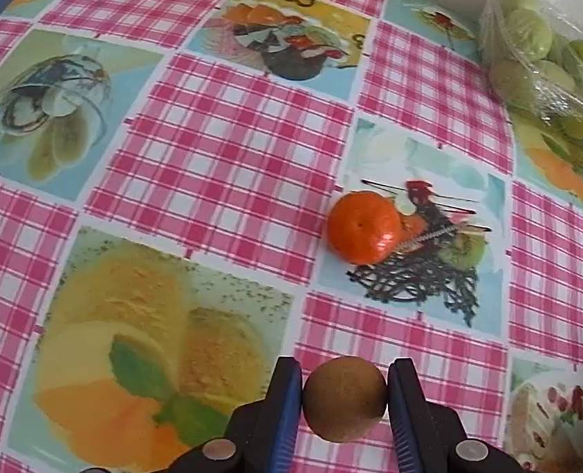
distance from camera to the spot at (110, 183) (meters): 0.212
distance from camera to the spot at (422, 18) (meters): 0.344
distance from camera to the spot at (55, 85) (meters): 0.230
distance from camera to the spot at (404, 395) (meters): 0.093
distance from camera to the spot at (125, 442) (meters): 0.162
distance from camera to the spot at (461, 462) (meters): 0.066
